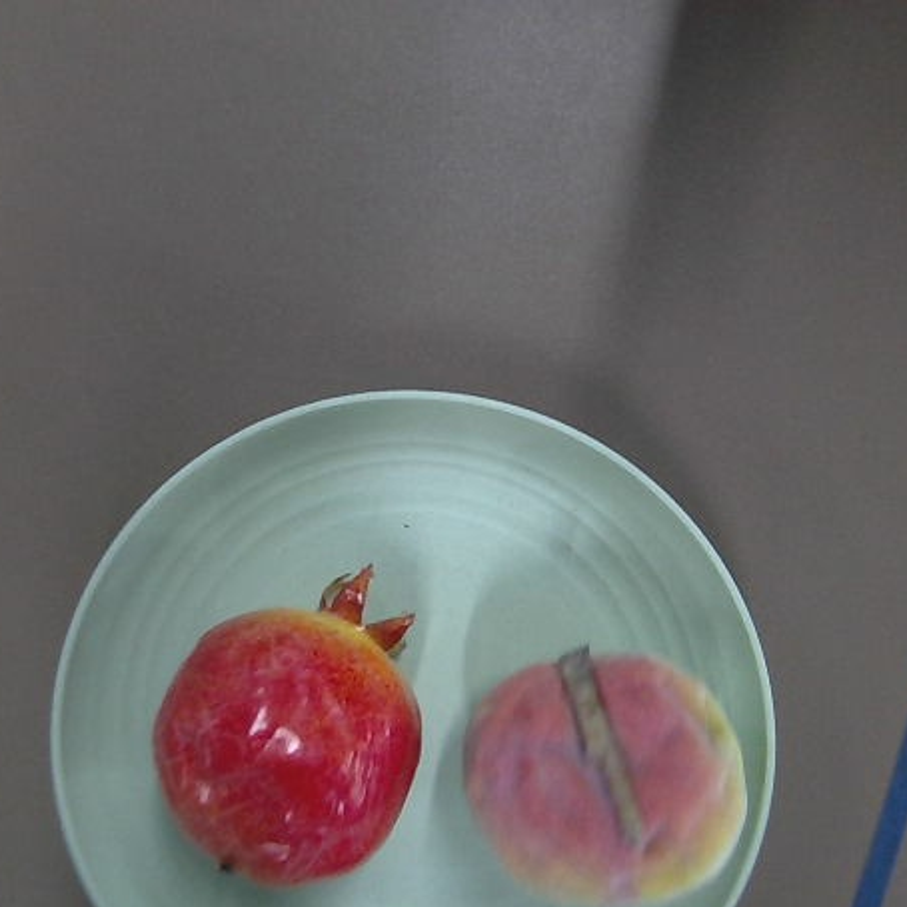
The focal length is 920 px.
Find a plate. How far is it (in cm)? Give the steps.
Location: (530, 548)
Endpoints: (58, 675), (766, 675)
Apparent size = 766 − 58 = 708 px
Physical size ≈ 22.4 cm
Depth = focal length × physical size / apparent size = 920 × 22.4 / 708 = 29.1 cm
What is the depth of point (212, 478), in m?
0.293
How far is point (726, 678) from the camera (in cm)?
30.0
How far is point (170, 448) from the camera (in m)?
0.319
